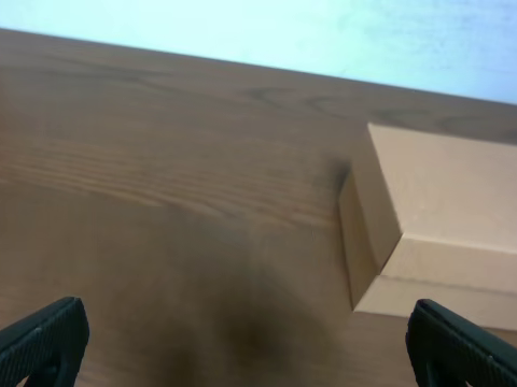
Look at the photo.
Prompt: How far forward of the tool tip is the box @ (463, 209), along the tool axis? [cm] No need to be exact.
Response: 14 cm

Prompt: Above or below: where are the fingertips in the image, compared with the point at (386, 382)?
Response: above

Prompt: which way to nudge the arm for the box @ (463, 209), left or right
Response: right

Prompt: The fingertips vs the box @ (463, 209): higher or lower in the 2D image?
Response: lower

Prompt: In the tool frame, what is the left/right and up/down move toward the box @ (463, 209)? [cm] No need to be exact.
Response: 15 cm right / 4 cm down

